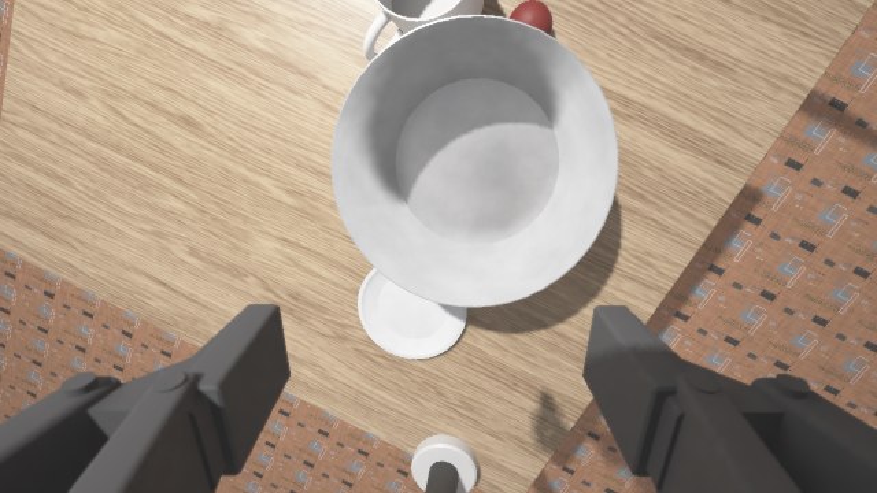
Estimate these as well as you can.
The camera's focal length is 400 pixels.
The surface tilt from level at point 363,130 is 80°.
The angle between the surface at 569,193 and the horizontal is 78°.
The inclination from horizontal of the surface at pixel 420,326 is 0°.
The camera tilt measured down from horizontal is 74°.
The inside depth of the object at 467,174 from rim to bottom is 12.9 cm.
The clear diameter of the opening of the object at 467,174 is 22.6 cm.
